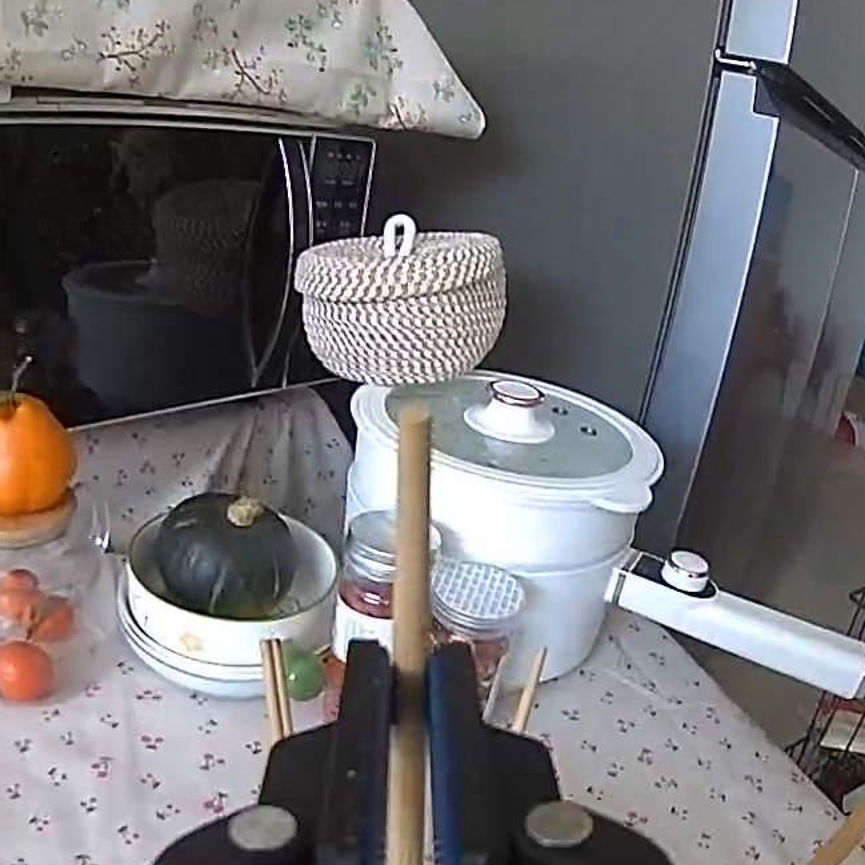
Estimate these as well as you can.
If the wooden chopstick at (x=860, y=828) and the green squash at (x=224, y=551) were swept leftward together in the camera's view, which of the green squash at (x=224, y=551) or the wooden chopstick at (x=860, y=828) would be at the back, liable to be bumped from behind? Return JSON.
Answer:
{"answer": "the wooden chopstick"}
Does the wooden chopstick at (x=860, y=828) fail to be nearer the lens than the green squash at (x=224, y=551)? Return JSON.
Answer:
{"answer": "no"}
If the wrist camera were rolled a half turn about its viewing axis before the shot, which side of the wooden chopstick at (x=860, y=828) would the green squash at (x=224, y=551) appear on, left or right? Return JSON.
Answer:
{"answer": "right"}
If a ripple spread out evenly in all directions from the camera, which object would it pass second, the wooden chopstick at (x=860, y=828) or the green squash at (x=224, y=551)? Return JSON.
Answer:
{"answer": "the green squash"}
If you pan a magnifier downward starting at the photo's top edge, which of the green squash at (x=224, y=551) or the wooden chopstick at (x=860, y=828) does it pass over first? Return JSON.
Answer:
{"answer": "the green squash"}
